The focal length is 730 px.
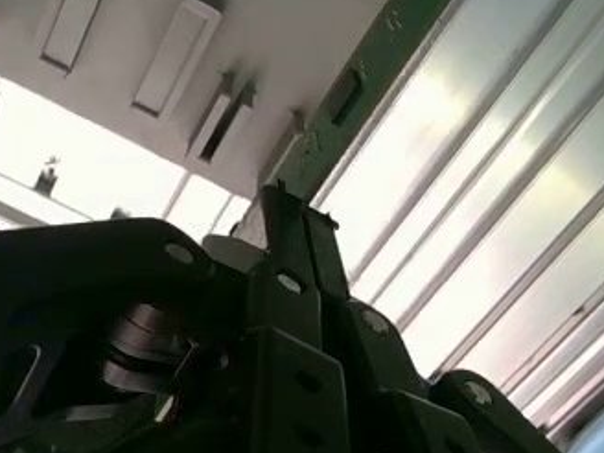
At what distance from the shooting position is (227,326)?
116 millimetres

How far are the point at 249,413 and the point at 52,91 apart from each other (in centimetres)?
27.5

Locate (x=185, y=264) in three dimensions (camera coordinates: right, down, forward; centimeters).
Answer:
(-1.8, 0.6, 11.3)

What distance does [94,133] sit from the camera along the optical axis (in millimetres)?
342

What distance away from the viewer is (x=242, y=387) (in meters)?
0.092

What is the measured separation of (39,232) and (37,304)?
0.60 inches

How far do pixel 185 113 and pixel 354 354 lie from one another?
23.0 cm

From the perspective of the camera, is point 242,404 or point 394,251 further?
point 394,251

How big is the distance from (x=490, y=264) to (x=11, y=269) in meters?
0.323

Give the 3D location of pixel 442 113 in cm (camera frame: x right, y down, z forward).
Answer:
(6.4, -5.1, 34.5)

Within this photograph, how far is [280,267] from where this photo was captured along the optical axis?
0.128 m

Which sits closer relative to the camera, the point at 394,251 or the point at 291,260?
the point at 291,260

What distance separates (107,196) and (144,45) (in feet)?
0.267

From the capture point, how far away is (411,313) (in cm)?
39.9

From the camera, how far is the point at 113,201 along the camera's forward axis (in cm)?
36.0

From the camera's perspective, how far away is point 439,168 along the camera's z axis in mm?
358

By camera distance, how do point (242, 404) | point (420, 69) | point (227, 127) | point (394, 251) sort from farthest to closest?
point (394, 251)
point (420, 69)
point (227, 127)
point (242, 404)

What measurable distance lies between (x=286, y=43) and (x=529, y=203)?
144 millimetres

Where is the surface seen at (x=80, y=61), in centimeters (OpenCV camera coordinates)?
(-9.7, -7.2, 31.8)

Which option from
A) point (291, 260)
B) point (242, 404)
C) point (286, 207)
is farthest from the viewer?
point (286, 207)

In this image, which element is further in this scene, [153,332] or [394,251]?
[394,251]

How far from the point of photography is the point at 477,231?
0.375 m

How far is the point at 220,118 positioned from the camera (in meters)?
0.310
